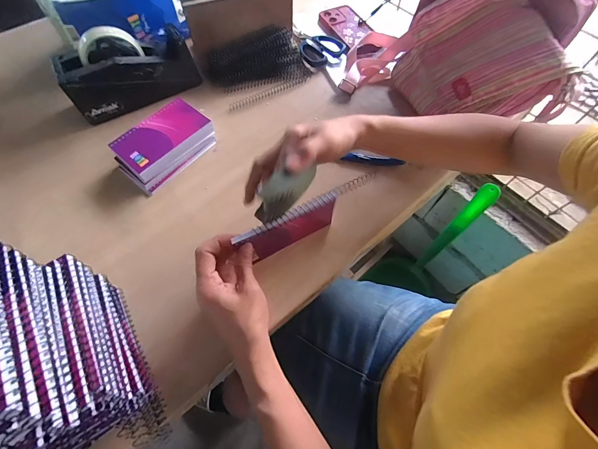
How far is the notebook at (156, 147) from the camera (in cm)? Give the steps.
Endpoints: (124, 170), (205, 115)
True size ≈ 14.5 cm
Size in the image = √((205 - 124)² + (170 - 115)²) = 98 px
Focal length ≈ 310 px
Distance = focal length · true size / size in the image = 310 · 14.5 / 98 = 45.9 cm
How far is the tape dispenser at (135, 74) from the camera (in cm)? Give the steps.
Endpoints: (63, 92), (188, 46)
True size ≈ 21.8 cm
Size in the image = √((188 - 63)² + (92 - 46)²) = 133 px
Distance = focal length · true size / size in the image = 310 · 21.8 / 133 = 50.8 cm
